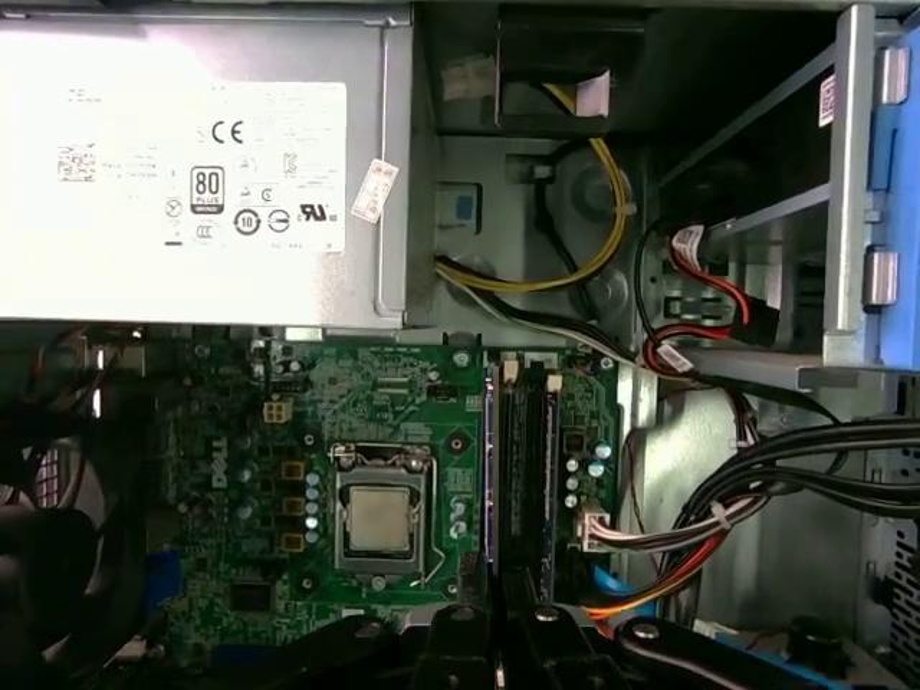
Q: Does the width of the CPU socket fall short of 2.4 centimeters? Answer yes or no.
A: no
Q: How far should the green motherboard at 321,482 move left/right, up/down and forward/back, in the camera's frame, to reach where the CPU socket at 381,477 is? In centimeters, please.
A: 3.1 to the right / 0.3 up / 0.5 back
